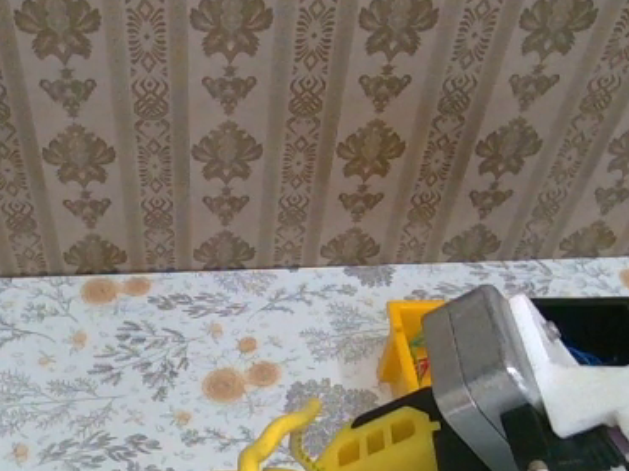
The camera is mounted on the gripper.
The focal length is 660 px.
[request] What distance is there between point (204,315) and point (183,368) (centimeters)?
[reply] 7.0
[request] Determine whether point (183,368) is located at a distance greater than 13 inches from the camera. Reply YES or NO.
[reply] YES.
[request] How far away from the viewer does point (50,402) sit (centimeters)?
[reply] 58.9
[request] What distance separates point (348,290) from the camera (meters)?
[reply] 0.742
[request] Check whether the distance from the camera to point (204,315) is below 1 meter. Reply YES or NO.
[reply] YES.
